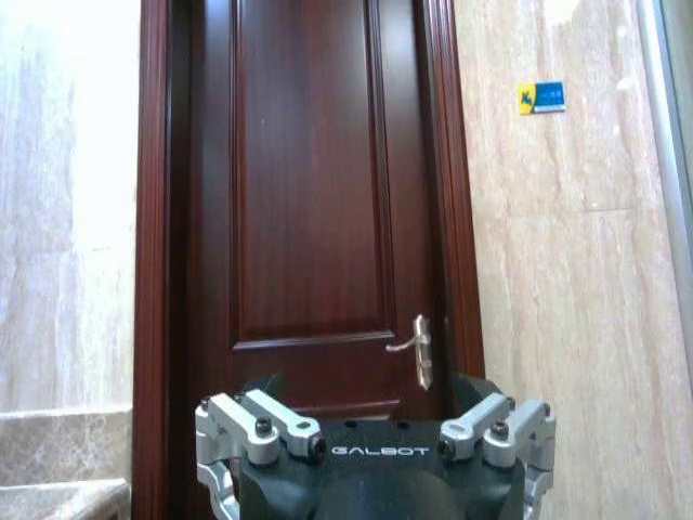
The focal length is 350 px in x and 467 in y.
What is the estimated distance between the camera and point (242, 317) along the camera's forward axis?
0.946m

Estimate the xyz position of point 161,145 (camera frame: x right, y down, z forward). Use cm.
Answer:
(-48.1, -22.3, 87.6)

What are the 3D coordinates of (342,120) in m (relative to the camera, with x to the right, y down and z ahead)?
(-0.029, -0.311, 1.012)

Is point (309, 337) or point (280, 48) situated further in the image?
point (280, 48)

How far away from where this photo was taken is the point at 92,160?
0.897m

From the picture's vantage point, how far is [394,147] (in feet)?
3.291

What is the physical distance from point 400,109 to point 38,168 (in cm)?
96.6

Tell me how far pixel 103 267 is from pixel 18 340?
22.8 centimetres

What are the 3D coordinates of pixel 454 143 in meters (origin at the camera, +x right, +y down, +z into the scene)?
(0.258, -0.229, 0.889)

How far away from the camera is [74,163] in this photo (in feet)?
2.938

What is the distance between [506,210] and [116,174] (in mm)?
1001

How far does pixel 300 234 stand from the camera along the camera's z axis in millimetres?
974

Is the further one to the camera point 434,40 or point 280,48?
point 280,48

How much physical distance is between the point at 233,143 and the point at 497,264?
0.760m

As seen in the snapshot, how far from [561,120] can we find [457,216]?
35.0 centimetres

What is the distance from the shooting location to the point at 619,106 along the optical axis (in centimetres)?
92.0

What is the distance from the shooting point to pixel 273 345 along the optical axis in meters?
0.939

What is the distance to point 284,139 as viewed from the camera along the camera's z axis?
1004mm

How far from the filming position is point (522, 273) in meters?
0.868

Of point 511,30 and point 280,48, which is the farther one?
point 280,48

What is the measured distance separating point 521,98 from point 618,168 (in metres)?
0.282
